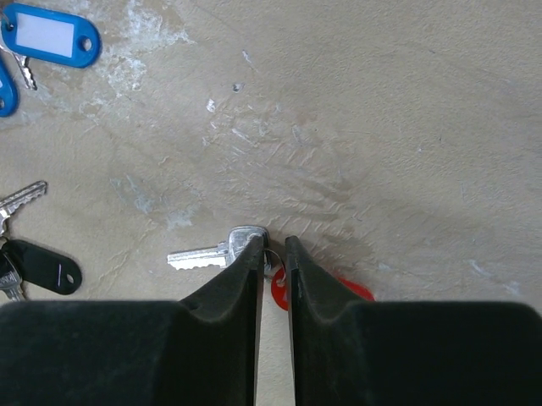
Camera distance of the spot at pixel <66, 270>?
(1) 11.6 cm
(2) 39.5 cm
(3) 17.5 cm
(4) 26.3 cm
(3) 17.5 cm
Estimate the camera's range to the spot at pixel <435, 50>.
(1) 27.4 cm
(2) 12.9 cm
(2) 12.9 cm
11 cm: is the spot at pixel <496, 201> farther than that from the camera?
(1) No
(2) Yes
(2) Yes
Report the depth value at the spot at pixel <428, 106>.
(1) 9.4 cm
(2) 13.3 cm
(2) 13.3 cm
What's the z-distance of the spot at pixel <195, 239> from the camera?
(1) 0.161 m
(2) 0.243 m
(1) 0.161 m
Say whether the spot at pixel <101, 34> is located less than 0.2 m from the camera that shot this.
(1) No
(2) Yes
(2) Yes
